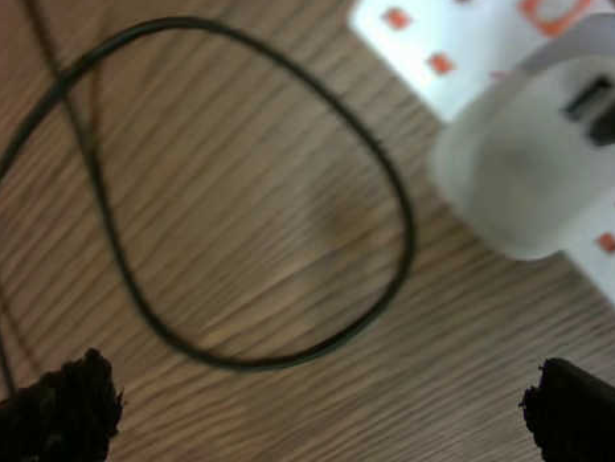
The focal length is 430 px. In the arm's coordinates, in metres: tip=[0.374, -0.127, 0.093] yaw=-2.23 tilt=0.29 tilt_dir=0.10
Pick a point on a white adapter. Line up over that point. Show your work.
White adapter: pixel (523, 171)
Where the gripper would land: (380, 250)
Error right in the picture ≈ 0.045 m
Error up in the picture ≈ 0.043 m
Picture right, in the arm's axes = (cos(yaw), sin(yaw)) = (cos(-2.23), sin(-2.23)) = (-0.612, -0.790)
Picture up, in the arm's axes = (-sin(yaw), cos(yaw)) = (0.790, -0.612)
Move = error right × picture right + error up × picture up = 0.045 × (-0.612, -0.790) + 0.043 × (0.790, -0.612) = (0.006, -0.062) m
New position = tip + move = (0.374, -0.127) + (0.006, -0.062) = (0.380, -0.189) m
Distance to move = √(0.006² + (-0.062)²) = 0.062 m
Lined up before the move (within 0.02 m)? 0.062 ≥ 0.02, so no
